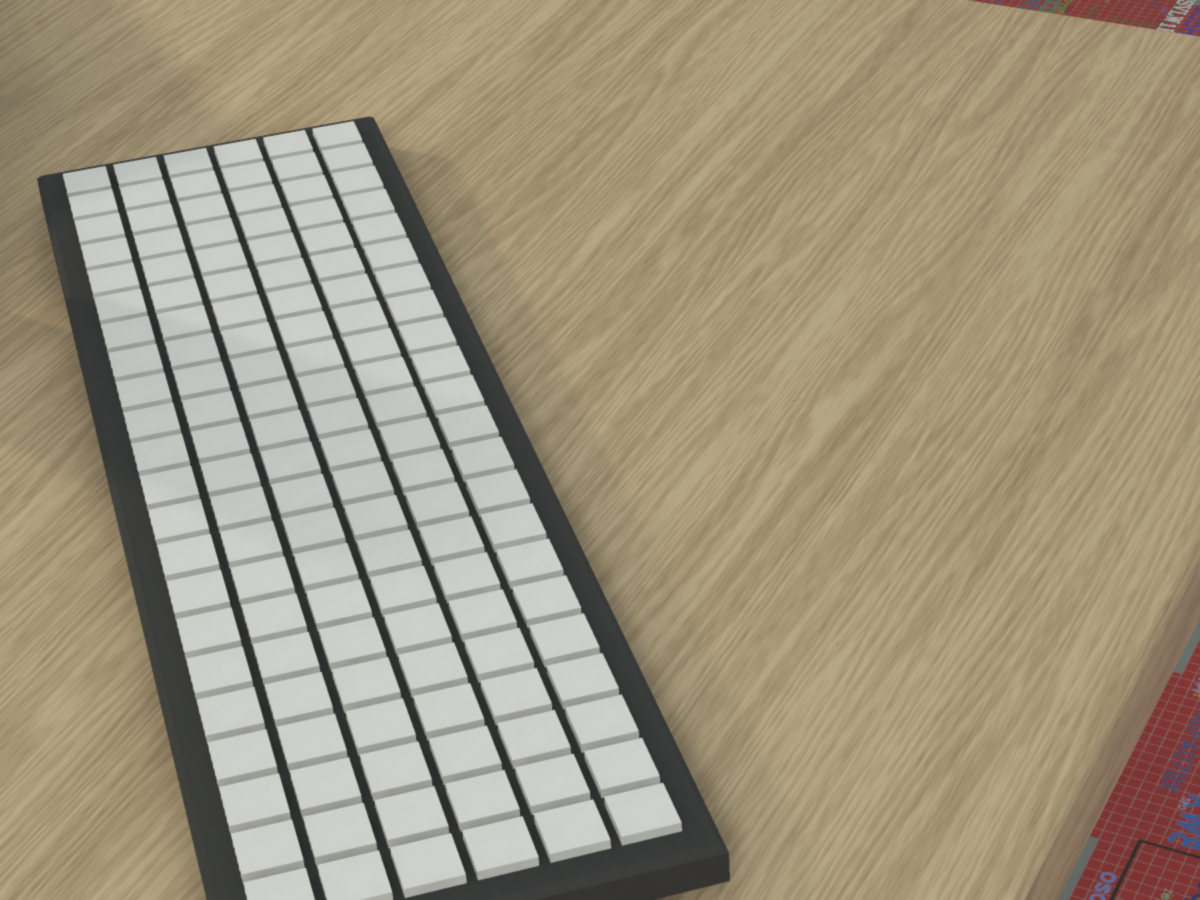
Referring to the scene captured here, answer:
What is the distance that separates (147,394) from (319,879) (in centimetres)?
23.8

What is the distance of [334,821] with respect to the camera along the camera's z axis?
0.685 meters

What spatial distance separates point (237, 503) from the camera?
80.5 centimetres

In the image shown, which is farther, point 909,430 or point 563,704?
point 909,430

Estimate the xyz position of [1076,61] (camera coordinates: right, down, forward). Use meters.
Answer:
(0.190, -0.155, 1.054)

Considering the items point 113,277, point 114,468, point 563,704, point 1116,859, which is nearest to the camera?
point 563,704

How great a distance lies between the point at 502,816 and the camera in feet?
2.248

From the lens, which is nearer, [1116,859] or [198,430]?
[198,430]

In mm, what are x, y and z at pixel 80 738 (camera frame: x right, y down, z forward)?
(-146, 81, 745)

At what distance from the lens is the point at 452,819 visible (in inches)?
27.08

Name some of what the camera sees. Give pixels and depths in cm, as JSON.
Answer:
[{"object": "keyboard", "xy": [353, 547], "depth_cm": 78.9}]

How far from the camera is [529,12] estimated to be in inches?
44.10

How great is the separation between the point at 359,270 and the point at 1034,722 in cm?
30.9

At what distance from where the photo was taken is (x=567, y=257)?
37.39 inches

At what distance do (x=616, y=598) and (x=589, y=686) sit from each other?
6.3 centimetres

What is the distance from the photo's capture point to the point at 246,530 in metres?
0.794

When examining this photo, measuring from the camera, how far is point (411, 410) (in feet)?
2.764

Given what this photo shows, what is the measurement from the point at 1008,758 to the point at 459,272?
31.6 cm
